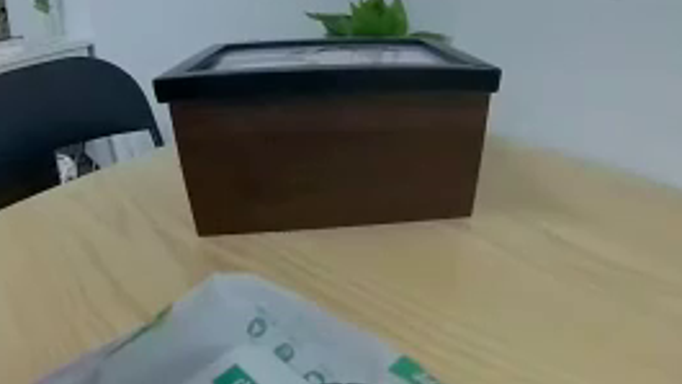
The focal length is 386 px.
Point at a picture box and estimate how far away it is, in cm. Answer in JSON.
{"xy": [330, 140], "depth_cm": 24.2}
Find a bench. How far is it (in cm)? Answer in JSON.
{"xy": [621, 290], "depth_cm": 20.9}
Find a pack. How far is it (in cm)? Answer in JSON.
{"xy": [212, 352], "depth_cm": 13.6}
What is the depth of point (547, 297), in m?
0.208
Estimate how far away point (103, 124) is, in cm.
75.6
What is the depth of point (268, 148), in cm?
24.0
